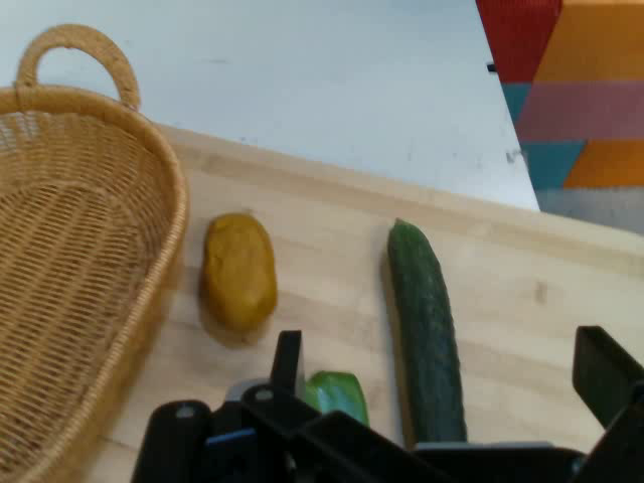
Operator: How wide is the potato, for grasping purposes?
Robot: 2.0 in
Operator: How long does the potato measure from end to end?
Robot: 3.5 in
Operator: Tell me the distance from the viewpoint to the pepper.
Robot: 16.0 in
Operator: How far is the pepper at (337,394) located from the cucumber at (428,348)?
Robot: 2.8 in
